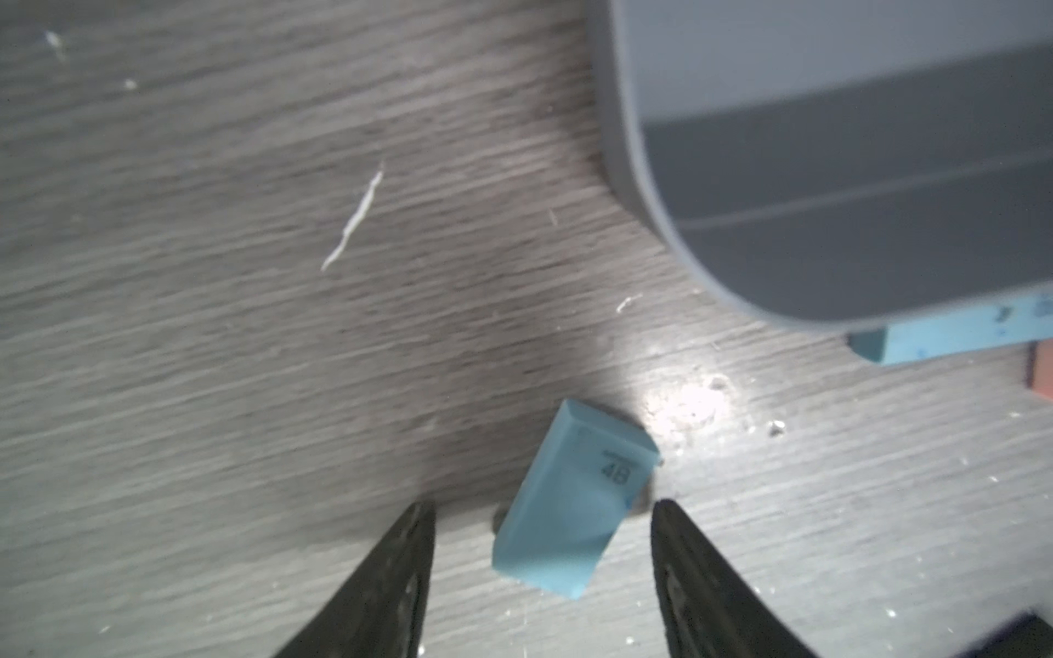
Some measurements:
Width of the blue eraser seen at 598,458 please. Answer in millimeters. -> about 24 mm
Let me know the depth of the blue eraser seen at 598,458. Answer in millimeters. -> about 83 mm
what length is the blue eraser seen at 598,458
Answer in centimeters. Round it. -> about 4 cm
